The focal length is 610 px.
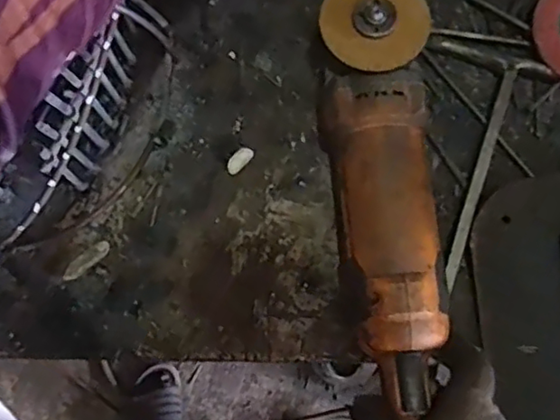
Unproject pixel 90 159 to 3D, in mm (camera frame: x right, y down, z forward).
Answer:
(-146, -39, 470)

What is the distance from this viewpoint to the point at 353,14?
40.0 cm

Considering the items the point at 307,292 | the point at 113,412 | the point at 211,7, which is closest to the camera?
the point at 307,292

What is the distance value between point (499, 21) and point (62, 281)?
0.399 metres

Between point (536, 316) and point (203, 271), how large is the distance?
0.775 feet

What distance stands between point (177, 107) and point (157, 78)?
2.9 cm

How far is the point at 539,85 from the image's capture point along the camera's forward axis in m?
0.487

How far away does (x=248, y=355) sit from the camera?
0.438 meters

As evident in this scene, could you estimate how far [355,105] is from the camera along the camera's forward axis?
40.9 cm

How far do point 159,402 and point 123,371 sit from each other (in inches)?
3.91

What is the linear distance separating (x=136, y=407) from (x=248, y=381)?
23.5 cm

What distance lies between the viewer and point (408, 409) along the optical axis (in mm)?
379

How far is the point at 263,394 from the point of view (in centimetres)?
128.6

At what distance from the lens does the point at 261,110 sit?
1.587ft

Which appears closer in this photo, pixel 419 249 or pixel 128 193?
pixel 419 249

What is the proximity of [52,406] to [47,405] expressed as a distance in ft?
0.038

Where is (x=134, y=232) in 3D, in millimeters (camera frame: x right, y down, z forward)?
(-109, 17, 458)

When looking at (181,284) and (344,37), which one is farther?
(181,284)

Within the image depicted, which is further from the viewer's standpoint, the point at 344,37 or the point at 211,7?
the point at 211,7

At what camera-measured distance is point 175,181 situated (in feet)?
1.537

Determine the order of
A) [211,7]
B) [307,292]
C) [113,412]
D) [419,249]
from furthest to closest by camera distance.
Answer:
[113,412] → [211,7] → [307,292] → [419,249]

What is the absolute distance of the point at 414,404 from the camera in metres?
0.378

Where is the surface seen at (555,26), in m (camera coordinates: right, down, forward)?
(0.213, -0.142, 0.468)
